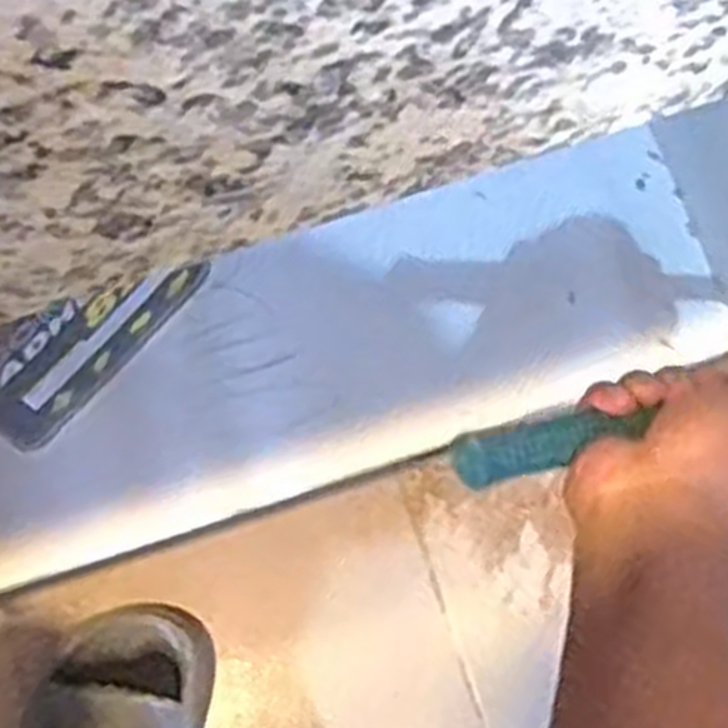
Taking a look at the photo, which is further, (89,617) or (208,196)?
(89,617)

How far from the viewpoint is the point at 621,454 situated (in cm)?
48.5

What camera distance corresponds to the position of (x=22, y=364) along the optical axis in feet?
1.861

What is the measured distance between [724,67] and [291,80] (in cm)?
8.4

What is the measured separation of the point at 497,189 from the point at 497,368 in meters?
0.127

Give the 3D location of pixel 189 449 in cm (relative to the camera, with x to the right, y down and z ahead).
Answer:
(-10.8, 5.3, 69.6)

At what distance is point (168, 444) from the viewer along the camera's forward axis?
69.6cm

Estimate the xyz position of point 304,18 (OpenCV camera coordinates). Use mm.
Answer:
(-7, -41, 136)

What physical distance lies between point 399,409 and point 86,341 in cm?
19.7

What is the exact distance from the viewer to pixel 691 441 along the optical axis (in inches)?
18.56

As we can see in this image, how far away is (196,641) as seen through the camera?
82.5 centimetres

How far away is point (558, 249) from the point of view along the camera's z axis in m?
0.740

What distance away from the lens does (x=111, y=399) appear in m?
0.697

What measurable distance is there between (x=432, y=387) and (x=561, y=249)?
0.421 ft

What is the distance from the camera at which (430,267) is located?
72.1cm

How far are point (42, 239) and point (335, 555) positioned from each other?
0.699 m

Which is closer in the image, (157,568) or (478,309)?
(478,309)

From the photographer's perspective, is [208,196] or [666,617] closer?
[208,196]

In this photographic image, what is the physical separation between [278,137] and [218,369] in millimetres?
543

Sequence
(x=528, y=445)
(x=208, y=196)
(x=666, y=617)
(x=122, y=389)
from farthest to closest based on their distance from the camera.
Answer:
(x=122, y=389)
(x=528, y=445)
(x=666, y=617)
(x=208, y=196)

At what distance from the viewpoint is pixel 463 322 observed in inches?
28.00

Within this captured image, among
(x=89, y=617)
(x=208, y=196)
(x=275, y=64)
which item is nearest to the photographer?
(x=275, y=64)

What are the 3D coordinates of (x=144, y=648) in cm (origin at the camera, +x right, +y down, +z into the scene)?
(-15.2, 19.7, 78.5)
